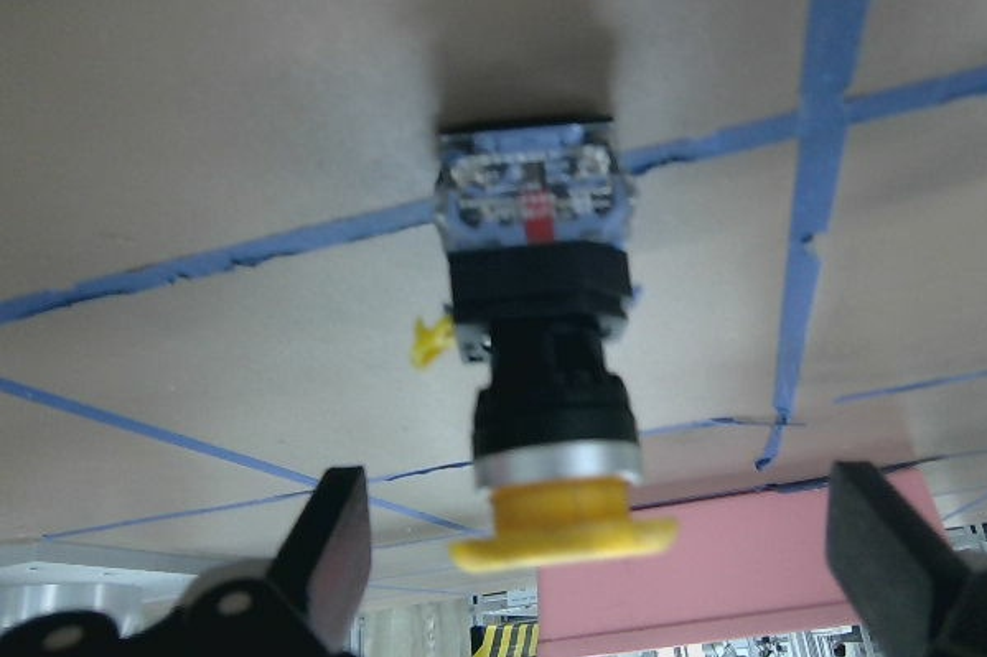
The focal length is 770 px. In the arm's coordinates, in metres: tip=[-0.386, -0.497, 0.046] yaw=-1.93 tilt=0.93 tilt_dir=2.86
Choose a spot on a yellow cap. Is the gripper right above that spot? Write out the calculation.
Yellow cap: pixel (554, 522)
Where the gripper would land: (562, 229)
Gap right in the image ≈ -0.010 m
Gap up in the image ≈ 0.029 m, after correcting for the viewing angle (in raw pixels, the point is below the landing spot)
Image right, in the arm's axes = (cos(yaw), sin(yaw)) = (cos(-1.93), sin(-1.93)) = (-0.352, -0.936)
Image up, in the arm's axes = (-sin(yaw), cos(yaw)) = (0.936, -0.352)
Move = gap right × image right + gap up × image up = -0.010 × (-0.352, -0.936) + 0.029 × (0.936, -0.352) = (0.031, -0.001) m
Goal = tip + move = (-0.386, -0.497) + (0.031, -0.001) = (-0.355, -0.498) m
Distance to move = √(0.031² + (-0.001)²) = 0.031 m
Lined up (within 0.02 m)? 0.031 ≥ 0.02, so no
